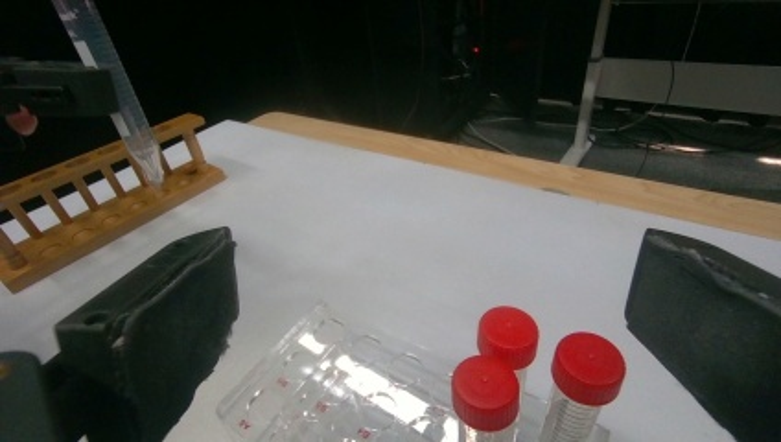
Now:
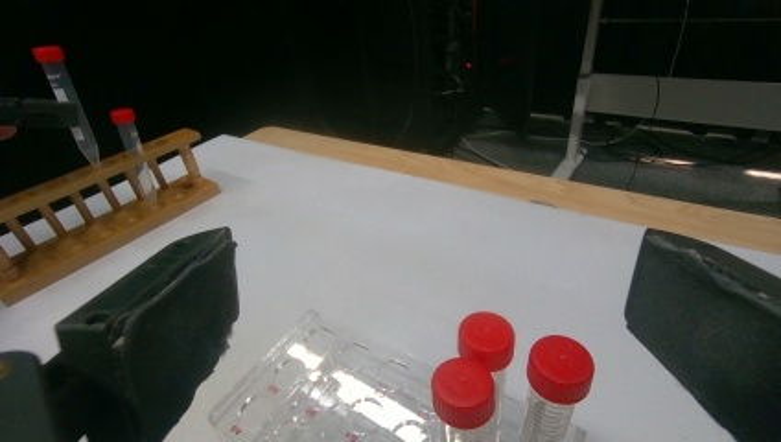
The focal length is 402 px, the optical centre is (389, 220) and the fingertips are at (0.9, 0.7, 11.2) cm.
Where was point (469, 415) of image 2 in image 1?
[493, 418]
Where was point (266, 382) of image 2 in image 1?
[275, 374]
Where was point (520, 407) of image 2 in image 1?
[541, 405]
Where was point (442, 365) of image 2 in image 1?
[463, 363]
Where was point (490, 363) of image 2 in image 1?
[513, 361]
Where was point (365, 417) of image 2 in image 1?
[378, 412]
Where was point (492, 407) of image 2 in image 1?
[516, 409]
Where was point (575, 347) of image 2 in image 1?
[605, 346]
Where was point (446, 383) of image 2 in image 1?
[467, 383]
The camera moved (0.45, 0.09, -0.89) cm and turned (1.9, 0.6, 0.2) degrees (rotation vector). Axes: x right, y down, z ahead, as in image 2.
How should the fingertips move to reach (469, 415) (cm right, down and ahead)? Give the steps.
Same point in image 1: (493, 418)
Lens distortion: small
Corrected for the turn = (493, 418) rotated by (-1.9, -0.6, -0.2) degrees = (491, 434)
Parallax in x = 491 − 469 = 22 px
Pixels from centre = 491 − 389 = 102 px
Depth = (focal length × move right − pixels from centre × move ahead) / parallax = (402 × 0.45 − 102 × (-0.89)) / 22 = (180.9 − (-90.78)) / 22 = 271.68 / 22 = 12.3 cm
Right of the camera = (x − centre x) × depth / focal length = (469 − 389) × 12.3 / 402 = 2.4 cm
Down from the camera = (y − centre y) × depth / focal length = (415 − 220) × 12.3 / 402 = 6.0 cm
From the fingertips = (right, down, depth) − fingertips = (2.4, 6.0, 12.3) − (0.9, 0.7, 11.2) = (1.5, 5.3, 1.1) cm
Would the fingertips close on that exact spot? no
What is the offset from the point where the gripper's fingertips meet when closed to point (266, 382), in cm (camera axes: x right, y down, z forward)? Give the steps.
Same point in image 1: (275, 374)
Lens distortion: small
Corrected for the turn = (275, 374) rotated by (-1.9, -0.6, -0.2) degrees = (269, 390)
Parallax in y = 390 − 382 = 8 px, too small to triangulate
Estimated depth ≈ 20.1 cm
Right of the camera = (x − centre x) × depth / focal length = (266 − 389) × 20.1 / 402 = -6.2 cm
Down from the camera = (y − centre y) × depth / focal length = (382 − 220) × 20.1 / 402 = 8.1 cm
From the fingertips = (right, down, depth) − fingertips = (-6.2, 8.1, 20.1) − (0.9, 0.7, 11.2) = (-7.1, 7.4, 8.9) cm
Would the fingertips close on that exact spot? no
